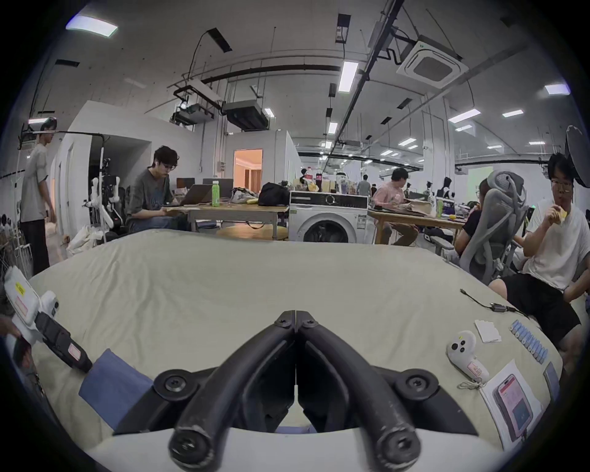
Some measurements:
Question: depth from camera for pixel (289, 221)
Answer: The estimated depth of pixel (289, 221) from the camera is 129.0 centimeters.

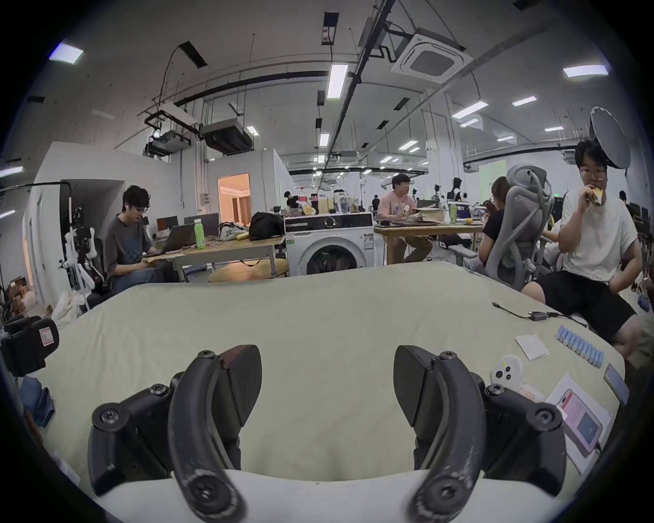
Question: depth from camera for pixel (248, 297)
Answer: The estimated depth of pixel (248, 297) from the camera is 71.8 centimeters.

